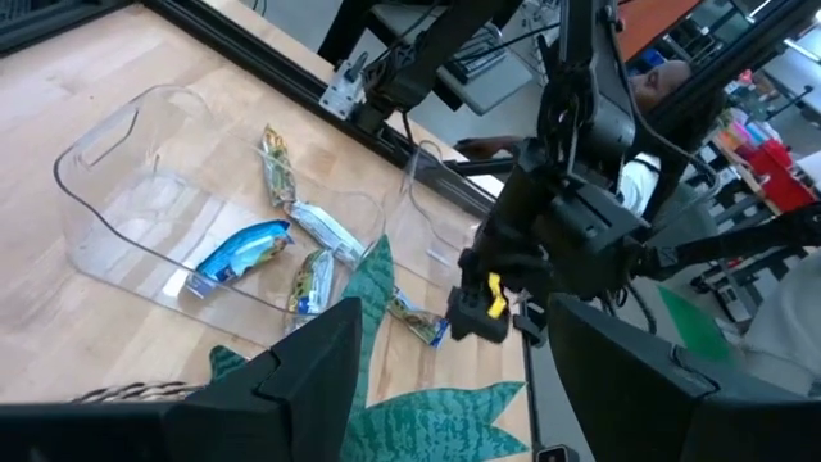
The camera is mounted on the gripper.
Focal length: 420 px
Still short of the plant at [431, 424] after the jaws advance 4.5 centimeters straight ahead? yes
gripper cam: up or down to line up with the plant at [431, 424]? down
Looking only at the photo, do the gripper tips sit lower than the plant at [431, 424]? no
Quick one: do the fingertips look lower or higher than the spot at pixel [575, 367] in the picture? higher
